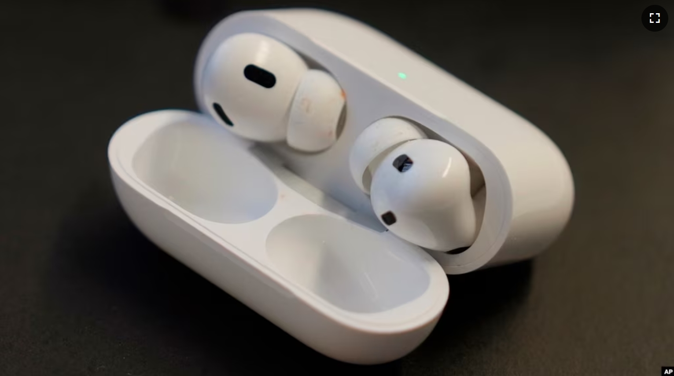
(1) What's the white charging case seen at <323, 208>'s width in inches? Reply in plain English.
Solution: Maybe 2 inches.
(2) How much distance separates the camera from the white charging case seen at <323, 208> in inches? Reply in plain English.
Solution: Roughly 7 inches.
